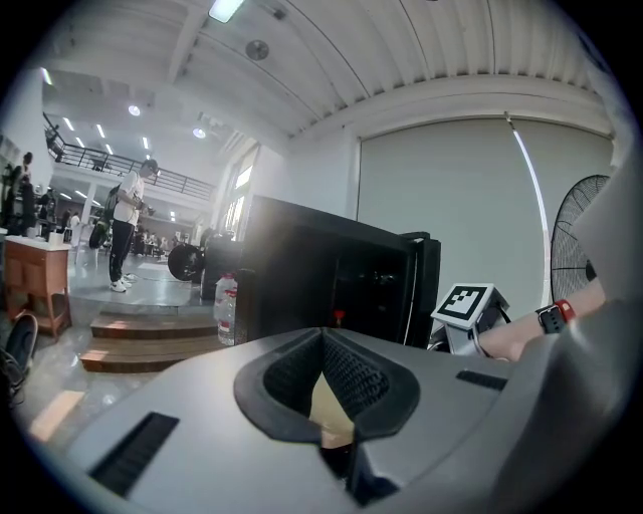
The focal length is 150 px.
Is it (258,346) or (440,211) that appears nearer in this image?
(258,346)

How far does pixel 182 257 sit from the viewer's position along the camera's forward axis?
6.206 ft

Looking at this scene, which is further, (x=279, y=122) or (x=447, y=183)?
(x=279, y=122)

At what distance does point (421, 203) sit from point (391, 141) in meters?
0.97

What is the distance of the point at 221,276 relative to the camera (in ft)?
6.86

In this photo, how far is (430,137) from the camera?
126.3cm

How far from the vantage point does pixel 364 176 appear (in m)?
1.75

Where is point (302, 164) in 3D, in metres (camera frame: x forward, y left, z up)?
(2.173, 0.301, 1.447)

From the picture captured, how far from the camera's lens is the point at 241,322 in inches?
8.05

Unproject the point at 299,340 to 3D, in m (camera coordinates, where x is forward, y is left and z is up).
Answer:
(0.088, 0.014, -0.054)

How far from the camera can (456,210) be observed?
1.11 metres

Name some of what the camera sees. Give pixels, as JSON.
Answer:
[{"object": "fridge", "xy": [323, 270]}]

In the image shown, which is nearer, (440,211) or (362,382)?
(362,382)

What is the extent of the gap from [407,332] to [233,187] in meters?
4.94

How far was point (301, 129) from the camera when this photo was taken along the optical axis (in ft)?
7.12

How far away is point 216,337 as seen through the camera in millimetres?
1361

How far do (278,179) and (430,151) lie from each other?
7.656 ft

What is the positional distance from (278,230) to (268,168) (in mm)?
3282
